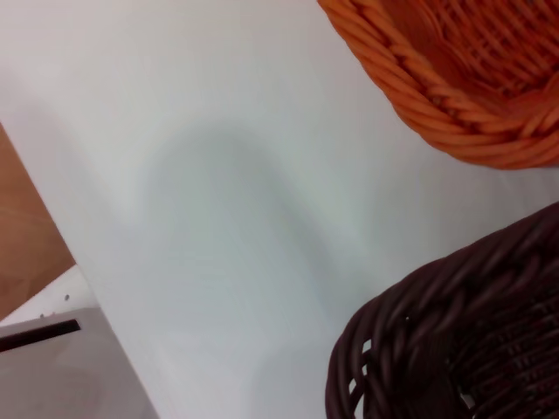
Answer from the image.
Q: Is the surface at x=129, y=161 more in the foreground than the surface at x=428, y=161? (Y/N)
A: N.
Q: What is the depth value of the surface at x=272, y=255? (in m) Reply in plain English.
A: Around 0.240 m.
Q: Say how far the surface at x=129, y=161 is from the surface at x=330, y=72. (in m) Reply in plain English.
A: 0.108 m or so.
